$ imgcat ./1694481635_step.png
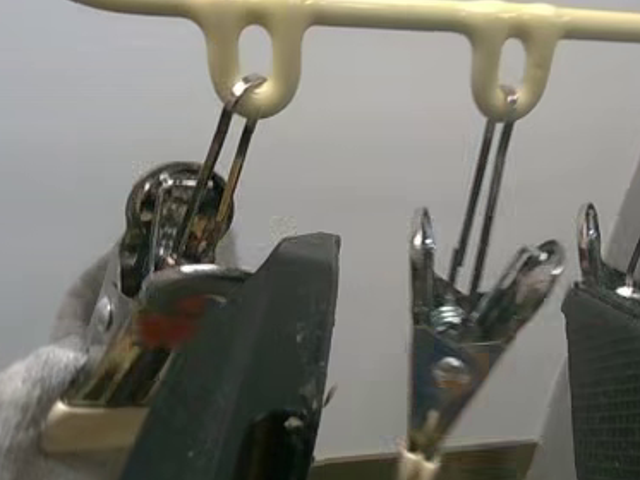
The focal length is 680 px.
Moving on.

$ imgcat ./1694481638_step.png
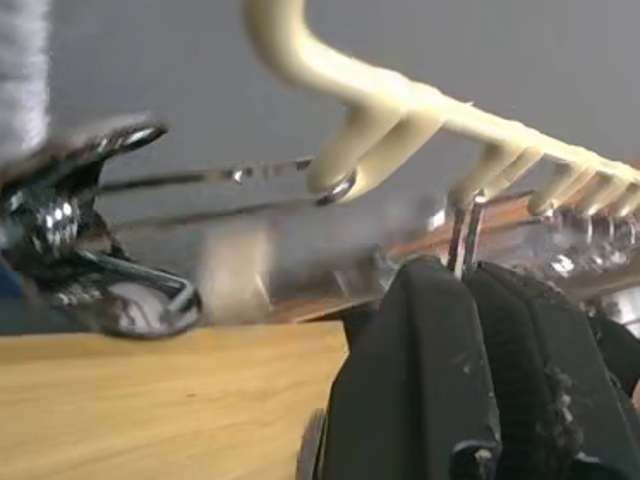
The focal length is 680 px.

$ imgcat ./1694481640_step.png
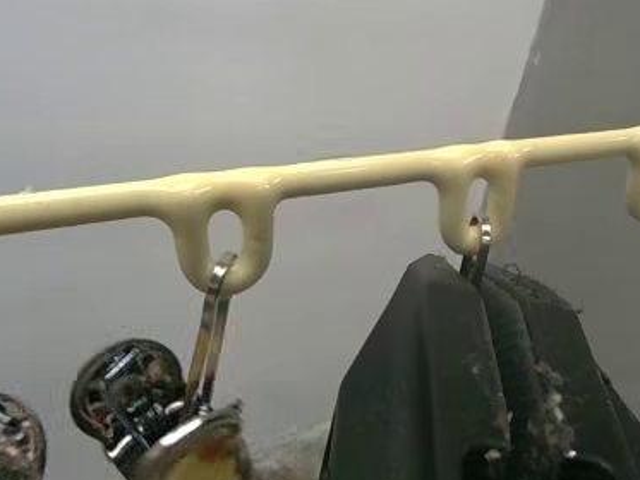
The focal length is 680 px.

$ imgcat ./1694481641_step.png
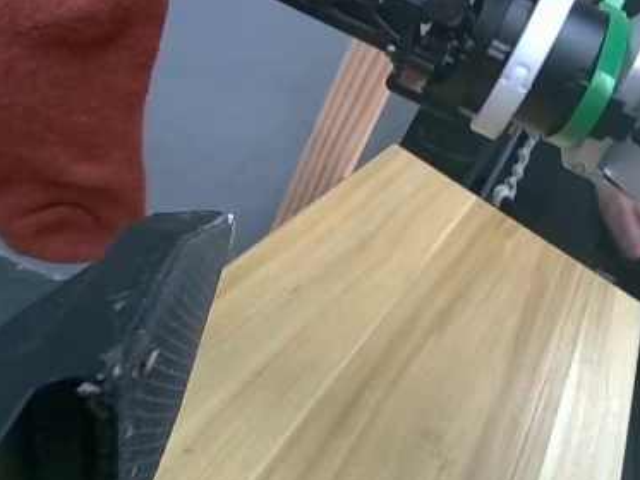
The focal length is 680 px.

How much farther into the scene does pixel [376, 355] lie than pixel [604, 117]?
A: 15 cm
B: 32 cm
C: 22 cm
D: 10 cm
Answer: C
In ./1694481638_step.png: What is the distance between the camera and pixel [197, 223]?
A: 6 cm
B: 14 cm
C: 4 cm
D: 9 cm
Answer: B
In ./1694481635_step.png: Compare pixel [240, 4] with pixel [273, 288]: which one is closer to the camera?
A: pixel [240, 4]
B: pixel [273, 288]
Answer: B
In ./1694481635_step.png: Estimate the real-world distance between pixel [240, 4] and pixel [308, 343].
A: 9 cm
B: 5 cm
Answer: A
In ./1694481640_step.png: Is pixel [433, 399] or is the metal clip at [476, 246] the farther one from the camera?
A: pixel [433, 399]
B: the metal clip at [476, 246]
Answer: B
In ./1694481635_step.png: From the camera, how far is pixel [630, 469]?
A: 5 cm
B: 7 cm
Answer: B
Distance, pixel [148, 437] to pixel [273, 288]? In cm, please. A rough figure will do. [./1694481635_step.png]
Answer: 2 cm
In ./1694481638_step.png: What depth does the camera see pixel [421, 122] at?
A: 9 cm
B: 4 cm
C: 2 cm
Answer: A
